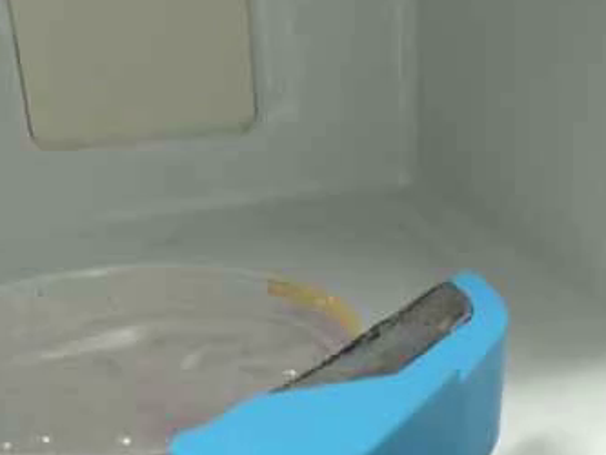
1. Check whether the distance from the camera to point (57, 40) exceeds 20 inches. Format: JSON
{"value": false}
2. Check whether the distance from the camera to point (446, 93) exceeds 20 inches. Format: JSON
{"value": false}
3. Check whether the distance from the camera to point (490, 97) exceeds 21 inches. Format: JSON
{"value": false}
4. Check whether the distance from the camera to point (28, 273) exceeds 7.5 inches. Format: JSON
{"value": true}
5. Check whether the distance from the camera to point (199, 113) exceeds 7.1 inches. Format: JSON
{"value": true}
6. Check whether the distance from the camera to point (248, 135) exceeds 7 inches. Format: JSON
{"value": true}
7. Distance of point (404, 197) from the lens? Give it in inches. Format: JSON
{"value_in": 16.3}
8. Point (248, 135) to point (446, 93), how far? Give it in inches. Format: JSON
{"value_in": 3.8}
